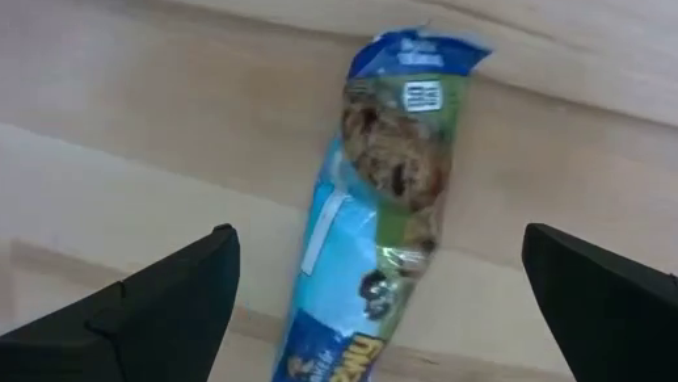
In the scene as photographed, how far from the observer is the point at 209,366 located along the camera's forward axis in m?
0.09

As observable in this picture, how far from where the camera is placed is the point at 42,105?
0.459ft

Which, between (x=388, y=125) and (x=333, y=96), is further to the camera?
(x=333, y=96)

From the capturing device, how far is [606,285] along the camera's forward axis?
0.257 feet

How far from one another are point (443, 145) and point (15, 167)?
0.14 meters

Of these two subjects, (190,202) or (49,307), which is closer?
(190,202)

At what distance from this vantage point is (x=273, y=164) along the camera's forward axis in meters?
0.14

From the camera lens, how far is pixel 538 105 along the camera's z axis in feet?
0.39

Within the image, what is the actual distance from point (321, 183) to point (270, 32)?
0.05 m

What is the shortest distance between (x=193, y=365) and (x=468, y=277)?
0.299 feet

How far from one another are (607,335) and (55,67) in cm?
16.3

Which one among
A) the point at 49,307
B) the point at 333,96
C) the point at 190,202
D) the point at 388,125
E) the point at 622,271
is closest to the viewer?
the point at 622,271

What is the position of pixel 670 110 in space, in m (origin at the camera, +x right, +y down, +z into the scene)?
(0.091, -0.022, 0.112)

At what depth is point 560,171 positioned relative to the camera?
0.12m

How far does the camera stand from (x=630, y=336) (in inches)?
2.90

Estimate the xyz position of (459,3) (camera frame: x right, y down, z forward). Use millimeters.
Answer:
(32, -50, 111)

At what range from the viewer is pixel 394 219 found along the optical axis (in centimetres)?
11.7
